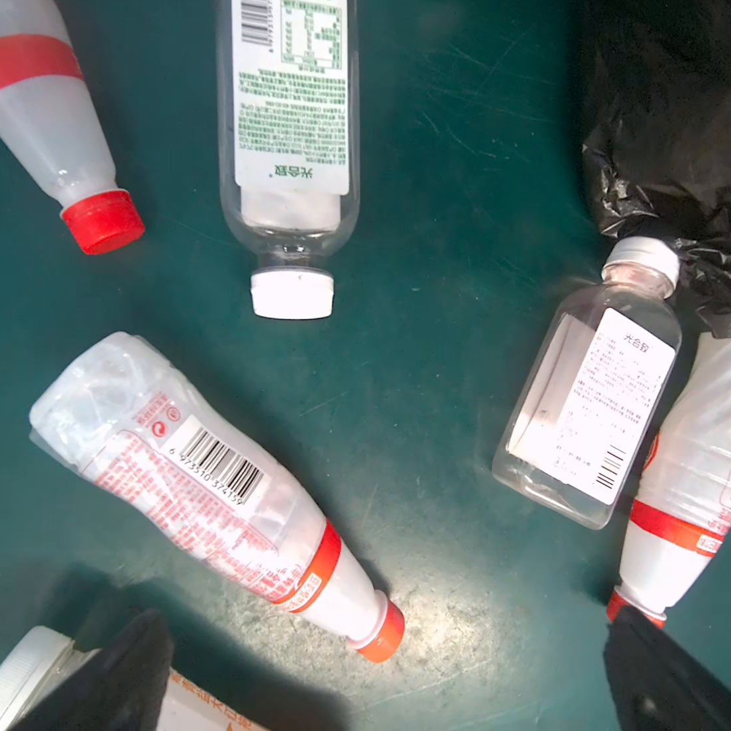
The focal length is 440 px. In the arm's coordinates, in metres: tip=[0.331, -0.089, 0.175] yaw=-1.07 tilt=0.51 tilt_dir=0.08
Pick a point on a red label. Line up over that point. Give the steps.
Red label: pixel (16, 57)
Where the gripper would land: (316, 458)
Gap right in the picture ≈ -0.121 m
Gap up in the picture ≈ 0.166 m
Picture right, in the arm's axes = (cos(yaw), sin(yaw)) = (cos(-1.07), sin(-1.07)) = (0.480, -0.877)
Picture up, in the arm's axes = (-sin(yaw), cos(yaw)) = (0.877, 0.480)
Move = gap right × picture right + gap up × picture up = -0.121 × (0.480, -0.877) + 0.166 × (0.877, 0.480) = (0.088, 0.186) m
New position = tip + move = (0.331, -0.089) + (0.088, 0.186) = (0.419, 0.097) m
Length of the move = √(0.088² + 0.186²) = 0.206 m
Already lined up (within 0.02 m)? 0.206 ≥ 0.02, so no
